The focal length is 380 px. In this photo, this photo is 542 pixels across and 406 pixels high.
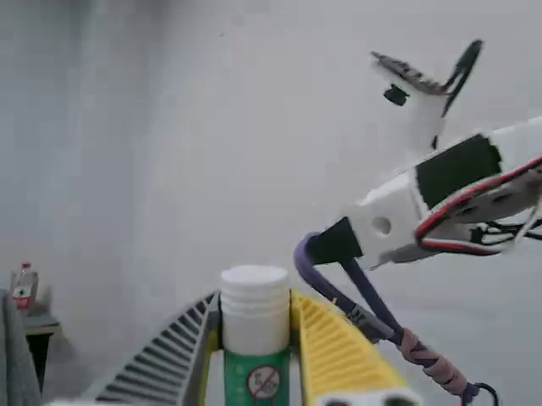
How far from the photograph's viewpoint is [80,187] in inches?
66.05

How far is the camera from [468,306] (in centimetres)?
66.5

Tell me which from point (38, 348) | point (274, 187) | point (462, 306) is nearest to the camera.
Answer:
point (462, 306)

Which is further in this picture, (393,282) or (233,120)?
(233,120)

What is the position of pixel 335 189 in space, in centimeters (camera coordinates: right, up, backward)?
(17.6, 2.0, -91.7)

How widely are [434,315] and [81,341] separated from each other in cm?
141.2

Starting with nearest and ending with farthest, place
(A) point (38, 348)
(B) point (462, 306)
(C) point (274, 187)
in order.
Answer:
(B) point (462, 306), (C) point (274, 187), (A) point (38, 348)

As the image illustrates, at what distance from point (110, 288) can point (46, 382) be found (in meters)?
0.463

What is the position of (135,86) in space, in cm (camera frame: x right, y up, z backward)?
(-56.5, 49.8, -172.3)

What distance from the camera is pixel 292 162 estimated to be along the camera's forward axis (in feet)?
3.407

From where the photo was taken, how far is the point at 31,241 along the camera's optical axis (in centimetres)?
166.6

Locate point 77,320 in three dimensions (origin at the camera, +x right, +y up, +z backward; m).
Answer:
(-0.753, -0.501, -1.581)

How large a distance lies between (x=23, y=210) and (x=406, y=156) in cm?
159.4

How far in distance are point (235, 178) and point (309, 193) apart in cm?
31.4

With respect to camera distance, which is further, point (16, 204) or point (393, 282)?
point (16, 204)

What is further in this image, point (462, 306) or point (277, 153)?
point (277, 153)

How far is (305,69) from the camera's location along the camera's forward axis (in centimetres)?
103.2

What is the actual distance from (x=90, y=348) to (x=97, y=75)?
1168 mm

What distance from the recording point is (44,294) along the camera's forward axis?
5.394 ft

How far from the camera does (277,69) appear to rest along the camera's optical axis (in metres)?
1.115

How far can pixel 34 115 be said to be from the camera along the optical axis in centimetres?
171.4

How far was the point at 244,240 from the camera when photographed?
115.1cm

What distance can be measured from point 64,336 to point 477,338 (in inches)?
59.80
